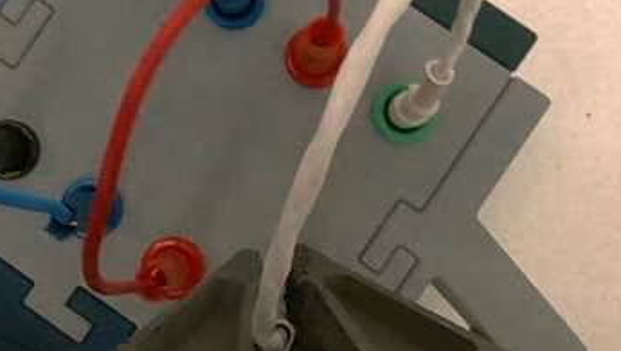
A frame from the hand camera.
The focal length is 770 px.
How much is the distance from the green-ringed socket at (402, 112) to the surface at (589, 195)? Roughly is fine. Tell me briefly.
~123 mm

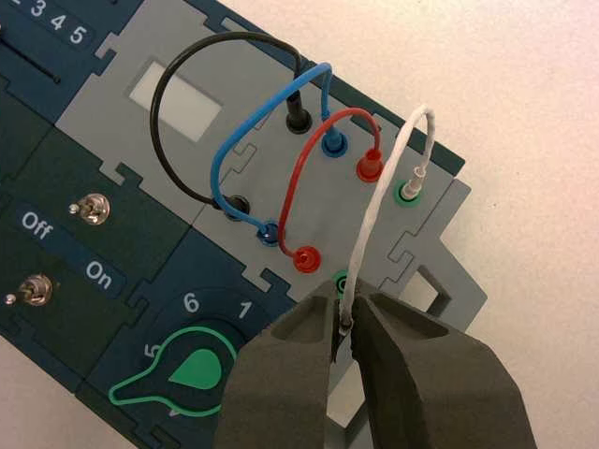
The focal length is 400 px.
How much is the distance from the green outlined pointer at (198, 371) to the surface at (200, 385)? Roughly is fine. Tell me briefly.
~6 mm

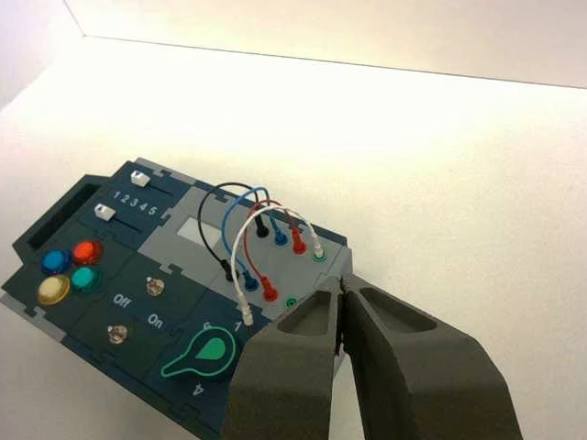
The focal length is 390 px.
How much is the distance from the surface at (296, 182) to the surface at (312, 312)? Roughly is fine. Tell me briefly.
~469 mm

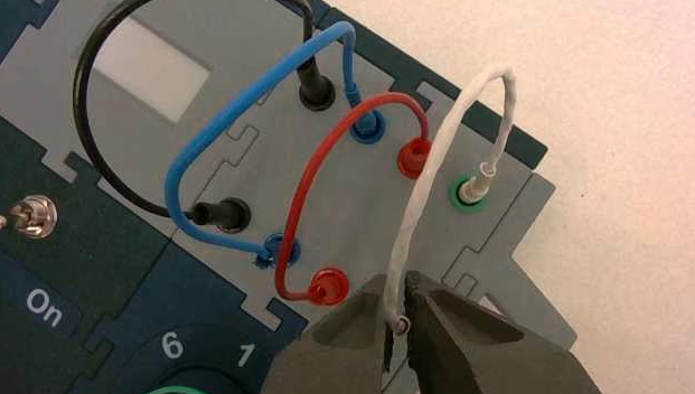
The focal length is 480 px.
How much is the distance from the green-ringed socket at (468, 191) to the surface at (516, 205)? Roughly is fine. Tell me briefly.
~22 mm

